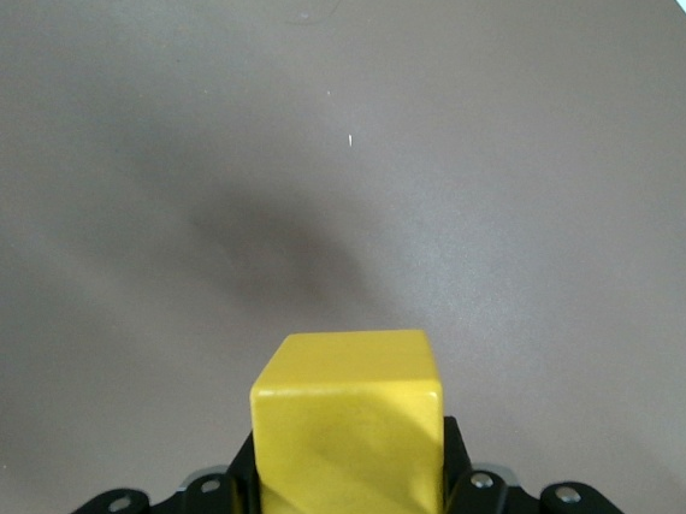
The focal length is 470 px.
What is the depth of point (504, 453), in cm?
30.8
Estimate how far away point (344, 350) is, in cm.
14.3
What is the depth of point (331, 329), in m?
0.292
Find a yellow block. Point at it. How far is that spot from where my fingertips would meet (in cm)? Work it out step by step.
Where the fingertips would meet: pixel (357, 438), depth ≈ 16.4 cm
Yellow block: pixel (349, 412), depth ≈ 11.8 cm
Forward = object depth - fingertip depth = 11.8 - 16.4 = -4.6 cm
Right of the fingertips ≈ 0.1 cm
Down from the fingertips ≈ -2.4 cm
Distance = √(forward² + right² + down²) = √((-4.6)² + 0.1² + (-2.4)²) = 5.2 cm
